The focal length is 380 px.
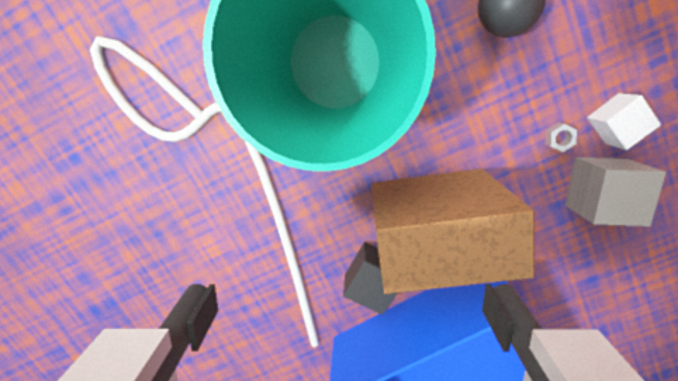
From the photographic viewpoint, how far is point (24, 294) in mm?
318

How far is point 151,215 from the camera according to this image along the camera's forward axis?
0.955 feet

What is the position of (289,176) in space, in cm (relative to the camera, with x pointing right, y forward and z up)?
(-3.5, 27.6, 1.0)

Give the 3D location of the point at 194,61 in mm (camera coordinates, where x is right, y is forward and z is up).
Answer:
(-95, 256, 85)

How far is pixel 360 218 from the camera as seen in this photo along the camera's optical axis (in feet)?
0.929

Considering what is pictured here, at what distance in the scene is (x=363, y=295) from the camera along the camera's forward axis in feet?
0.873

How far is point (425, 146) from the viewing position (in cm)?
26.5

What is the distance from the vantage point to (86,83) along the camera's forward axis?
264 millimetres

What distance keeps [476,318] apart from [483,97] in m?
0.143

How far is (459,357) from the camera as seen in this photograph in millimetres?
311

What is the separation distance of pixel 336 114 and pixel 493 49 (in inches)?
4.28

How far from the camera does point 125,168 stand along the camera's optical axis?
0.281m

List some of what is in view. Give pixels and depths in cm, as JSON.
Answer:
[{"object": "cup", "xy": [320, 49], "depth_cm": 24.6}, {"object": "nut", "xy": [566, 142], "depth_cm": 25.4}, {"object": "cube", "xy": [367, 280], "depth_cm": 26.2}, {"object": "box", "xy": [450, 231], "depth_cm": 19.0}, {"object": "ball", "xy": [511, 2], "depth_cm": 20.4}]

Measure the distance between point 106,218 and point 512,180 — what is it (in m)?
0.300

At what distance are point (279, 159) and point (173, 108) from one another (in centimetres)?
14.3
